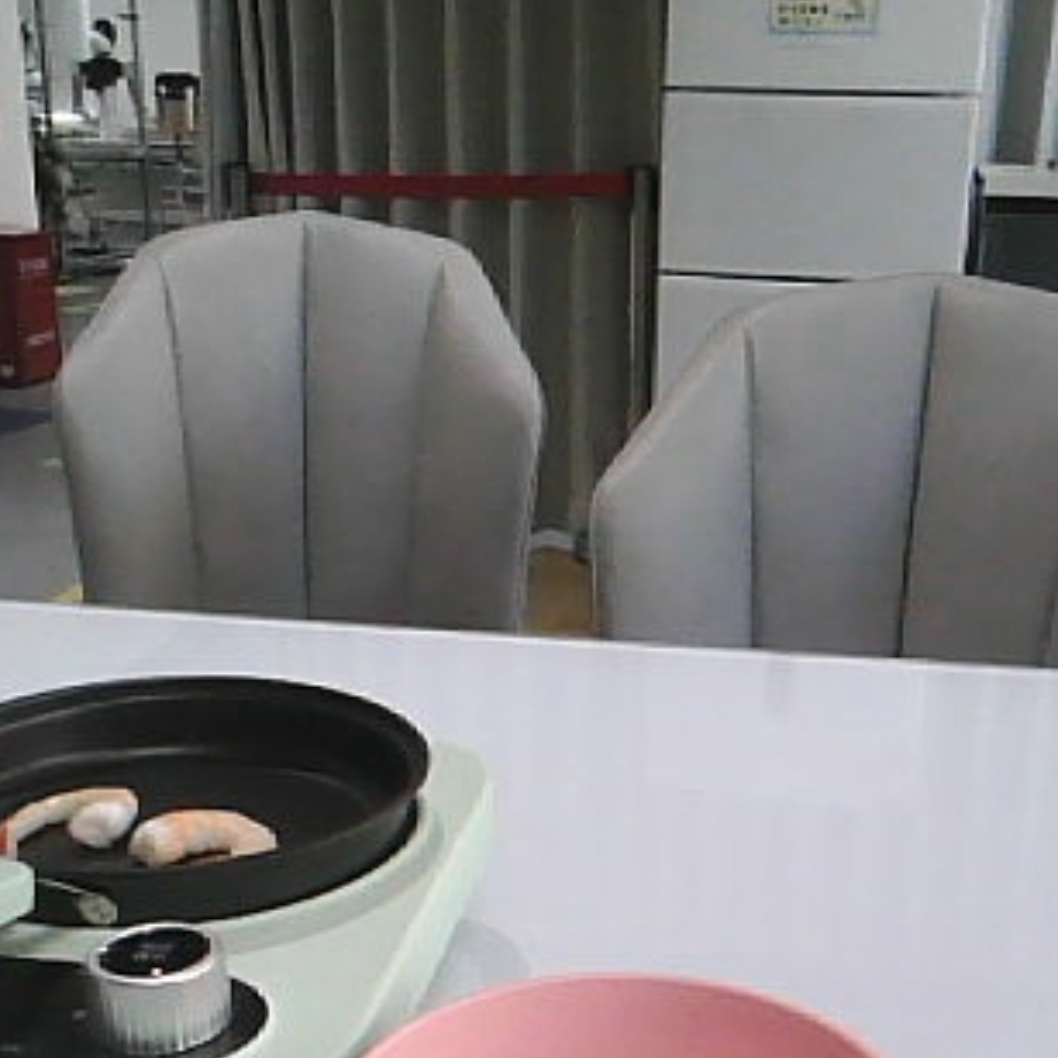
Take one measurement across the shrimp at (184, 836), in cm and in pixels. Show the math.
Actual size ≈ 3.9 cm
Edges: (131, 843), (265, 827)
Size in pixels = sqrt((265 - 131)^2 + (843 - 827)^2) = 135 px
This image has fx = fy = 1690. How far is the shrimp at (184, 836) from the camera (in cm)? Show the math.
Depth = focal length * actual size / size in pixels = 1690 * 3.9 / 135 = 48.8 cm
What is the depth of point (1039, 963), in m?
0.584
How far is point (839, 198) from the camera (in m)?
3.156
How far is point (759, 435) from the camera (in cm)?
134.2
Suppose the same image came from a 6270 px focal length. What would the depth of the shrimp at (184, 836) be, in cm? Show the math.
Depth = focal length * actual size / size in pixels = 6270 * 3.9 / 135 = 181.1 cm
